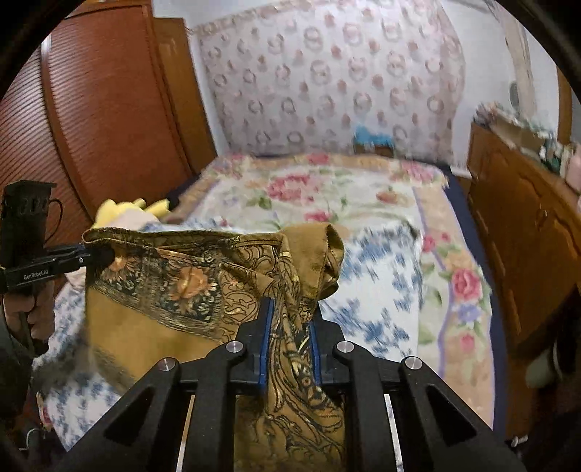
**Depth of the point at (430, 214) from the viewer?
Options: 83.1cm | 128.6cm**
83.1cm

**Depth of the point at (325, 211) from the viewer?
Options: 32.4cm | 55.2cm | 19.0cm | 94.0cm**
94.0cm

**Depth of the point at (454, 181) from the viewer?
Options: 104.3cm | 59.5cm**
104.3cm

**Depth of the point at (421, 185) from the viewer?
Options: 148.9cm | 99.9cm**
99.9cm

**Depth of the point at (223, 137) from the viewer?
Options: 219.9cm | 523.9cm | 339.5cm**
219.9cm

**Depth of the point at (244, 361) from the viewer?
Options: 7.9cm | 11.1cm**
7.9cm

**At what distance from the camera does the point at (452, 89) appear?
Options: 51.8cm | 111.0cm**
111.0cm

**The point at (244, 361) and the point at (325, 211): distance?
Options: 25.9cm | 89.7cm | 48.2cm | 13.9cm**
89.7cm

